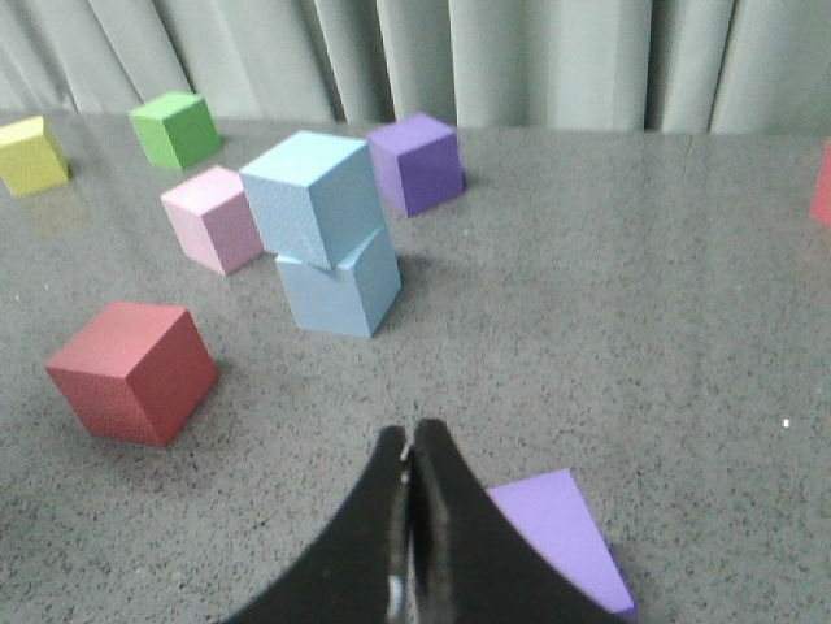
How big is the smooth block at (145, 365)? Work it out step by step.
Actual size ≈ 9.2 cm
Endpoints: (83, 424), (192, 322)
Size in the image = √((192 − 83)² + (424 − 322)²) = 149 px
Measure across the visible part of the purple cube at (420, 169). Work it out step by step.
Actual size ≈ 7.9 cm
Endpoints: (402, 121), (434, 205)
Size in the image = √((434 − 402)² + (205 − 121)²) = 90 px
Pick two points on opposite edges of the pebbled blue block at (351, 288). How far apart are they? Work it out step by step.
Actual size ≈ 8.1 cm
Endpoints: (290, 305), (399, 275)
Size in the image = √((399 − 290)² + (305 − 275)²) = 113 px
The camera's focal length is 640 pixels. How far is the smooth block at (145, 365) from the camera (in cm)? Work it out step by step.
Distance from the camera = focal length × actual size ÷ size in the image = 640 × 9.2 ÷ 149 = 39.5 cm
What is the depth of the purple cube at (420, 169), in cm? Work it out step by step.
Distance from the camera = focal length × actual size ÷ size in the image = 640 × 7.9 ÷ 90 = 56.2 cm
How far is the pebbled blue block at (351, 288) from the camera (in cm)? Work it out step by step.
Distance from the camera = focal length × actual size ÷ size in the image = 640 × 8.1 ÷ 113 = 45.9 cm
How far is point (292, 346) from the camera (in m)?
0.449
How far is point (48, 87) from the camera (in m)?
0.940
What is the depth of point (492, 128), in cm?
68.0
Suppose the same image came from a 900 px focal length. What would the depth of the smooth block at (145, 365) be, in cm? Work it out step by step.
Distance from the camera = focal length × actual size ÷ size in the image = 900 × 9.2 ÷ 149 = 55.6 cm
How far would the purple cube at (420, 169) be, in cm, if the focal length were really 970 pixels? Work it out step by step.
Distance from the camera = focal length × actual size ÷ size in the image = 970 × 7.9 ÷ 90 = 85.1 cm
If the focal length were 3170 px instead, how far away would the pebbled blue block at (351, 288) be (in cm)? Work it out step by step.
Distance from the camera = focal length × actual size ÷ size in the image = 3170 × 8.1 ÷ 113 = 227.2 cm
